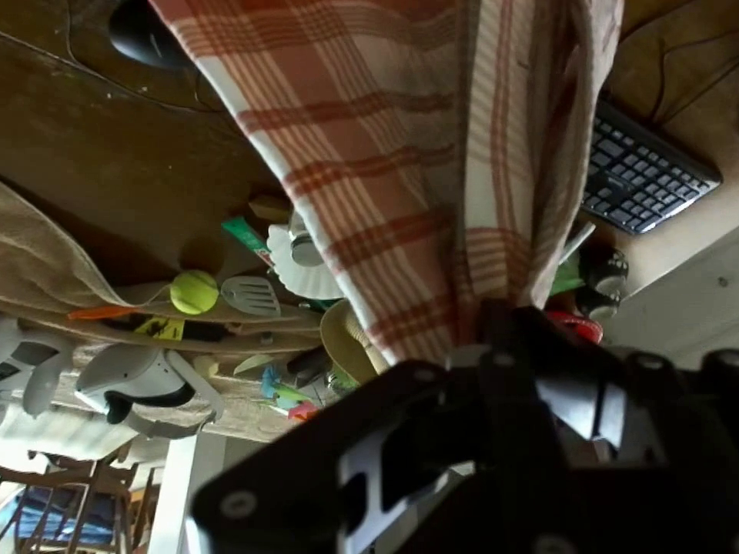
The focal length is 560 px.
From where the camera is, is the spot at pixel (250, 405) the more distant one compared to the spot at pixel (292, 296)? yes
From where the camera is, is the spot at pixel (239, 382) the more distant one compared to the spot at pixel (731, 234)? no
From where the camera is, is the spot at pixel (123, 71) the more distant one compared to the spot at pixel (433, 225)? yes
What's the distance from my viewpoint to the spot at pixel (4, 61)? Spell it out. twenty-three inches
need distance the spot at pixel (123, 71) to the spot at pixel (250, 405)
Spell it out. twenty-nine inches
